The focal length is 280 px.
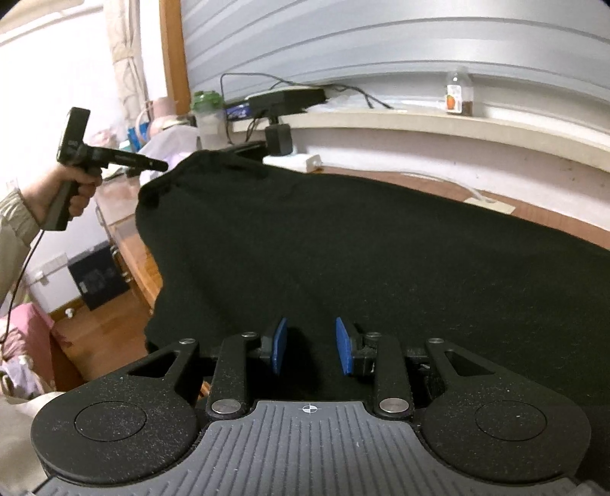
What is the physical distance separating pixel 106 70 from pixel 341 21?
156.5cm

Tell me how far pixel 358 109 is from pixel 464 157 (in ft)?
0.648

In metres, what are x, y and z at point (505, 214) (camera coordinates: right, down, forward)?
(0.212, -0.043, 0.253)

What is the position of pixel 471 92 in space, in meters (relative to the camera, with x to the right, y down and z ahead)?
(0.257, -0.258, 0.345)

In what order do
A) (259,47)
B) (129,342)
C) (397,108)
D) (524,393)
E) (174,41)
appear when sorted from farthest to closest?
(129,342) > (174,41) > (259,47) > (397,108) > (524,393)

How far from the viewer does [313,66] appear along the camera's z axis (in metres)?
0.546

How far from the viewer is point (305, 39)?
0.518m

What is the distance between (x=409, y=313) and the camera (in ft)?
0.499

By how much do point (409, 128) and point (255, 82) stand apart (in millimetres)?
529

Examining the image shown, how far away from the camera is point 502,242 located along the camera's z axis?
19.4 cm

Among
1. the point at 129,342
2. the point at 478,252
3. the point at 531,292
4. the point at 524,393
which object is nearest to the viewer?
the point at 524,393

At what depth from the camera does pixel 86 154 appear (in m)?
0.281

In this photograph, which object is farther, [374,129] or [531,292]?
[374,129]

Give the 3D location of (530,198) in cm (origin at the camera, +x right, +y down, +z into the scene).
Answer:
(32.5, -8.3, 32.1)

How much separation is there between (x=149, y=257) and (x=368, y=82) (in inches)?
20.04

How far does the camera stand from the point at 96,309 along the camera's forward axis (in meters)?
1.449

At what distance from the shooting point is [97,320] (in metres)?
1.346

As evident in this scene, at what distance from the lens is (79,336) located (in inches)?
48.17

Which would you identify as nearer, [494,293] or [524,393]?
[524,393]

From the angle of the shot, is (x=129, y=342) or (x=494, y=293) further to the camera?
(x=129, y=342)

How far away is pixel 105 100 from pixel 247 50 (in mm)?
1199

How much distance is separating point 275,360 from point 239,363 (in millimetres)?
17

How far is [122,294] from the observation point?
1578 millimetres
